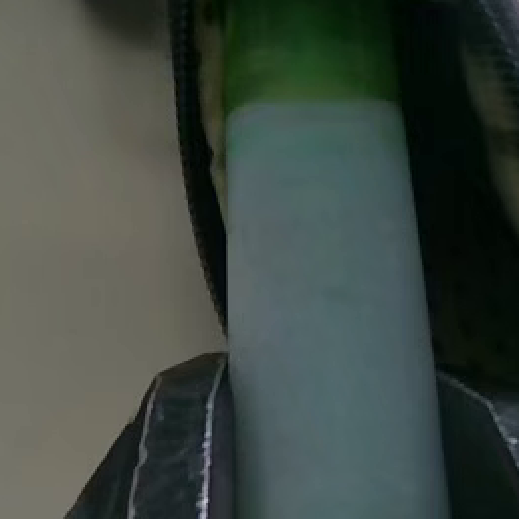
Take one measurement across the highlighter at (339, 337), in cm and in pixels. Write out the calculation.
Real size ≈ 2.3 cm
Edge pixels: (228, 342), (428, 334)
Apparent size = √((428 − 228)² + (342 − 334)²) = 200 px
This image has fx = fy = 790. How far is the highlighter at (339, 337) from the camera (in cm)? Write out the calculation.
Depth = focal length × real size ÷ apparent size = 790 × 2.3 ÷ 200 = 9.1 cm
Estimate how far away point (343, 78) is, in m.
0.099
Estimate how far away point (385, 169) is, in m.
0.097
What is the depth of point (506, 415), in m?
0.077
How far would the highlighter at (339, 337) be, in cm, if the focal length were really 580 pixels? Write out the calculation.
Depth = focal length × real size ÷ apparent size = 580 × 2.3 ÷ 200 = 6.7 cm
